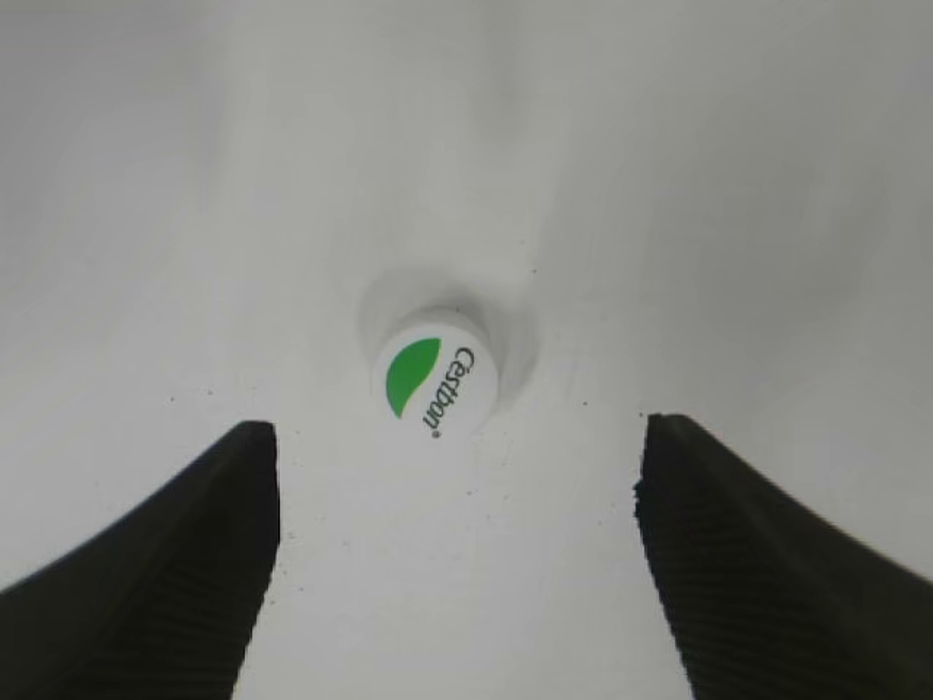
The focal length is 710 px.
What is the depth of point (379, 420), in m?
0.176
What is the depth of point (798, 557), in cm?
7.8
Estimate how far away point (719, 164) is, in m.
0.160
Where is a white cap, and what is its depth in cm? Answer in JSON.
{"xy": [435, 375], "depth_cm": 16.0}
